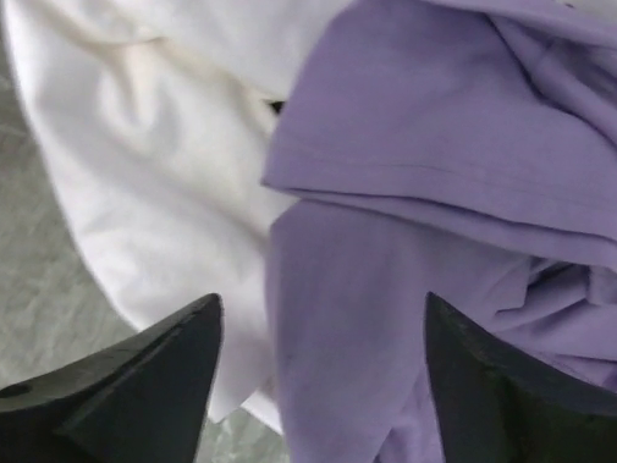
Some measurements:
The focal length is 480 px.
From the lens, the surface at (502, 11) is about 183 millimetres away.
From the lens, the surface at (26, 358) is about 271 millimetres away.
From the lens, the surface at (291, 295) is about 163 millimetres away.
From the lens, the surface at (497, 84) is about 192 millimetres away.
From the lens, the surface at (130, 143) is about 168 millimetres away.
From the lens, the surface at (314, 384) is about 162 millimetres away.
